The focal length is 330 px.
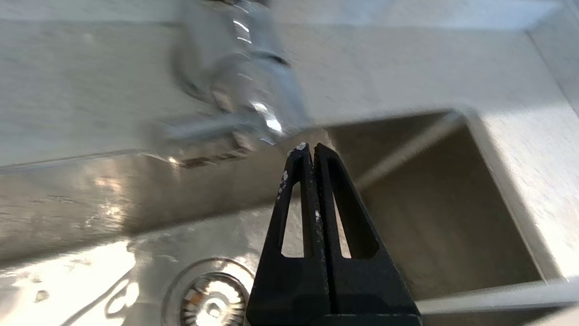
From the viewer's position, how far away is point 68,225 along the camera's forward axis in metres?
0.278

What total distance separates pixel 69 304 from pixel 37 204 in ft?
0.533

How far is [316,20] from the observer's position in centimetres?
29.7

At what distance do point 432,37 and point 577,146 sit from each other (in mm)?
212

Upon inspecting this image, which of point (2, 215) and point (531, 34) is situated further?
point (531, 34)

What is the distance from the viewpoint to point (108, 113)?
0.202m

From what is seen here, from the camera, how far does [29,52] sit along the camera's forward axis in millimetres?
198

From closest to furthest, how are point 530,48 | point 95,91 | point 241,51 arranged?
point 241,51 < point 95,91 < point 530,48

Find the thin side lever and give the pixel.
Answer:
[191, 129]

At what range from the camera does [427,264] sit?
388mm

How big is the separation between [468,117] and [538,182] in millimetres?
94

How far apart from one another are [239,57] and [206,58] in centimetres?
1.8

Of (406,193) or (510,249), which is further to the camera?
(406,193)

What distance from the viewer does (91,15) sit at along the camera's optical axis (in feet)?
0.715

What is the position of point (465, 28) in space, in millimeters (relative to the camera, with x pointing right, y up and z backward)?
(205, 157, -387)

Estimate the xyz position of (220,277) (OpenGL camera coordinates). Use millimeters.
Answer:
(-84, -138, -390)

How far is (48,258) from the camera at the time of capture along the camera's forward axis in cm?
33.3

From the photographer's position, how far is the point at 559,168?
0.349m
